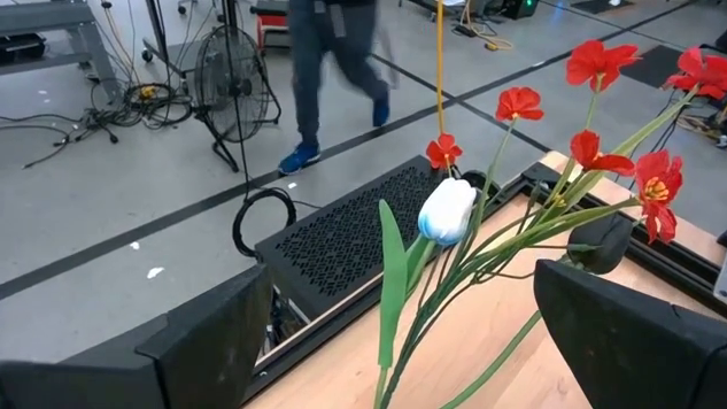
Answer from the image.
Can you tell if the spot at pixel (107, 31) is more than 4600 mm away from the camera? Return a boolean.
false

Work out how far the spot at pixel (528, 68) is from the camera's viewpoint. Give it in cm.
~315.7 cm

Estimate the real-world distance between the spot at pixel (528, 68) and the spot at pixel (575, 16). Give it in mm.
~2043 mm

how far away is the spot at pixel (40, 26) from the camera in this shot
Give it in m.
~1.888 m

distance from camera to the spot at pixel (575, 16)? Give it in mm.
~4439 mm

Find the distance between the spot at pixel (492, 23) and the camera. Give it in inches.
~153.8 in

